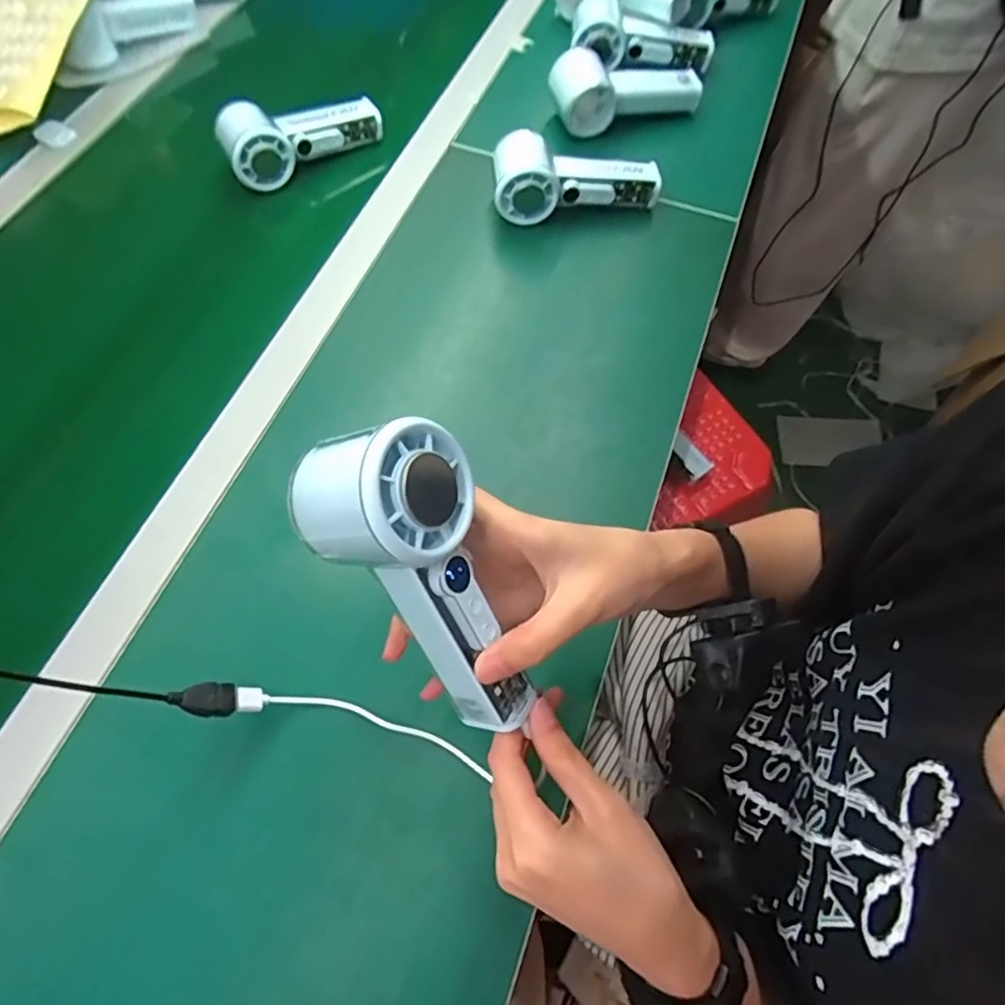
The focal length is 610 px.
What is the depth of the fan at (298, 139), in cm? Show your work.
Opposite edges: (216, 139), (383, 132)
Physical size: about 16.4 cm
Size in pixels = sqrt((383 - 216)^2 + (139 - 132)^2) = 167 px
Distance = focal length * physical size / size in pixels = 610 * 16.4 / 167 = 59.9 cm
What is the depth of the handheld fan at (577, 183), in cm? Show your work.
Opposite edges: (494, 179), (661, 175)
Physical size: about 15.2 cm
Size in pixels = sqrt((661 - 494)^2 + (179 - 175)^2) = 167 px
Distance = focal length * physical size / size in pixels = 610 * 15.2 / 167 = 55.5 cm
